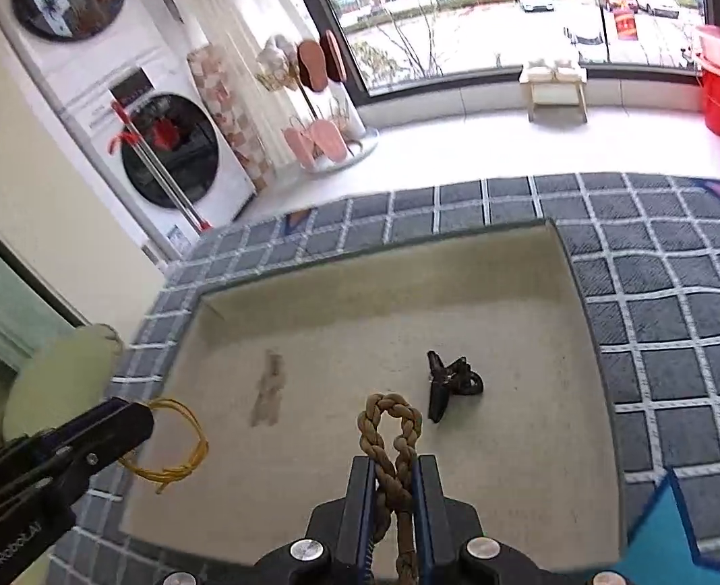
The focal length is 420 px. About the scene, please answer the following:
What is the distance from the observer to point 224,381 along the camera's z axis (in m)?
0.302

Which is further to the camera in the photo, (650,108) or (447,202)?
(650,108)

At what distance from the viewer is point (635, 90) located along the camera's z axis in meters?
1.368

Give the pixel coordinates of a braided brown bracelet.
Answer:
(392, 445)

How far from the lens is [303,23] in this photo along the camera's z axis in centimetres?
157.7

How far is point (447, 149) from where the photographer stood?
158.1cm

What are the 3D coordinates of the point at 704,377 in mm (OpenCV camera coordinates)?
(191, 38, 168)

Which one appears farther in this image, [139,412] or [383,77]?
[383,77]

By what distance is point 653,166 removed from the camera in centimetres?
111.4

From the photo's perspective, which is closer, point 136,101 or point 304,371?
point 304,371

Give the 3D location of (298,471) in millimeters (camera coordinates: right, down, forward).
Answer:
(-37, 103, 224)

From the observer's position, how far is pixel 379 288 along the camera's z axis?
0.294m

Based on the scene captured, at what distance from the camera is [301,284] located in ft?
1.027

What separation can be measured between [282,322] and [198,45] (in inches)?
72.86

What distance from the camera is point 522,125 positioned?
1.546 m

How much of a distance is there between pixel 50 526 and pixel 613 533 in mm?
208

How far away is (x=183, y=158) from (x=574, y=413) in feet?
5.465

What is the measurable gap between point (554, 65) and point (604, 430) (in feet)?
5.609
